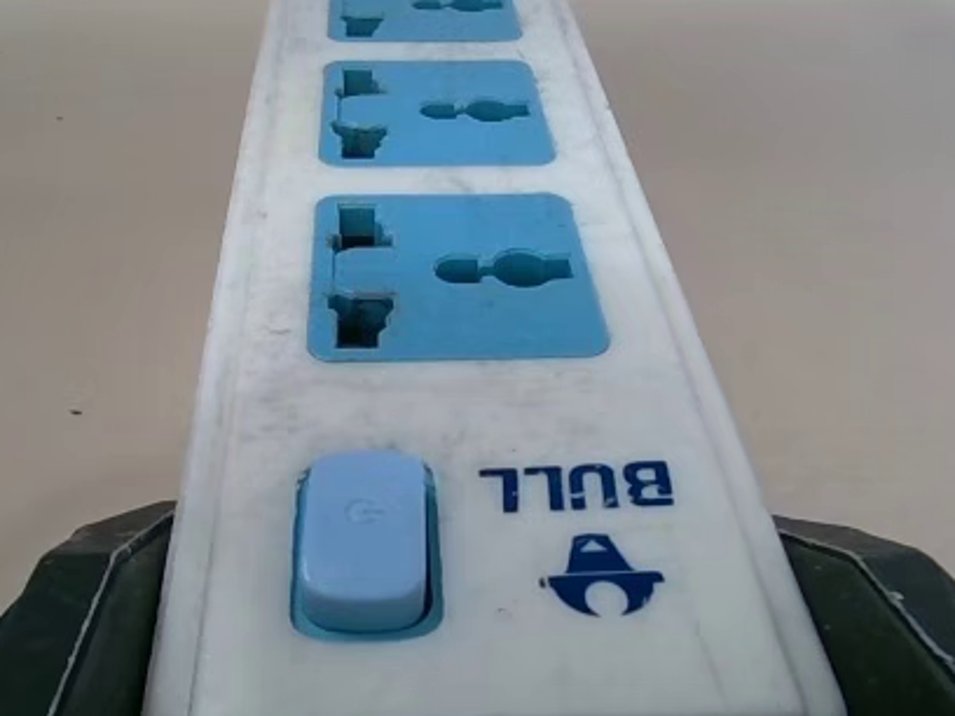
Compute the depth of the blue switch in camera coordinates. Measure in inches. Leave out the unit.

2.8

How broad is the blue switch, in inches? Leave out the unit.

0.4

